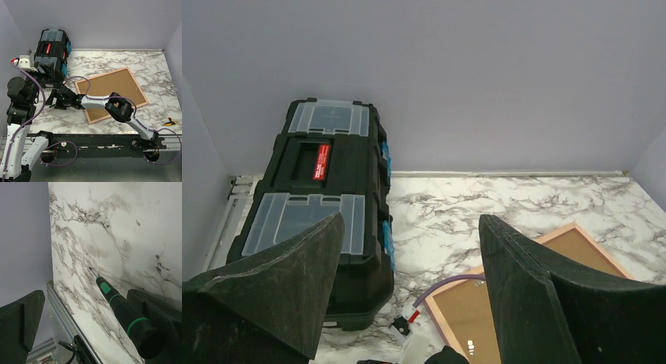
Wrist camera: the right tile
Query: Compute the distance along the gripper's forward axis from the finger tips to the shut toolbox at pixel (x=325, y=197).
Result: 0.179 m
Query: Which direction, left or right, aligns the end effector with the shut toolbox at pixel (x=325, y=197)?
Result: left
